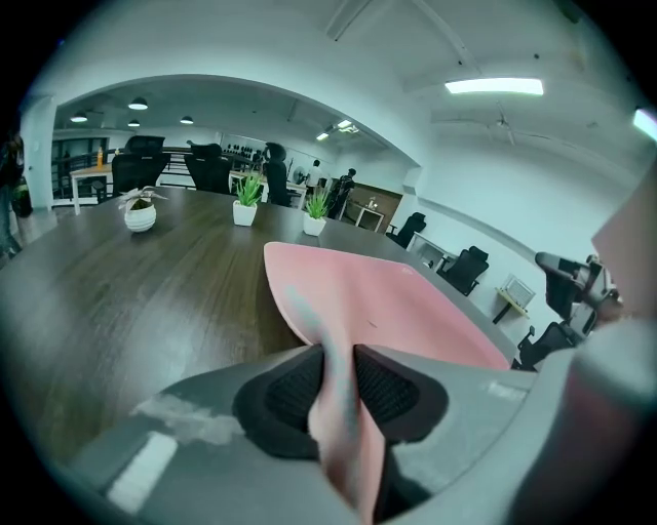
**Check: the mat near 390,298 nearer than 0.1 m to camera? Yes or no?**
no

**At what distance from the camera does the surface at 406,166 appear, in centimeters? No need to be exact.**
Around 319 cm.

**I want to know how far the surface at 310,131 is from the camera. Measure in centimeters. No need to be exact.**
It's about 405 cm away.

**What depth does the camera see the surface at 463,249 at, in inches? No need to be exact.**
The surface at 463,249 sits about 81 in away.

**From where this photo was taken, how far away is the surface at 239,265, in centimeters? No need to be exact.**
Looks like 20 cm.

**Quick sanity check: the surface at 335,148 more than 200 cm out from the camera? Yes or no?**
yes

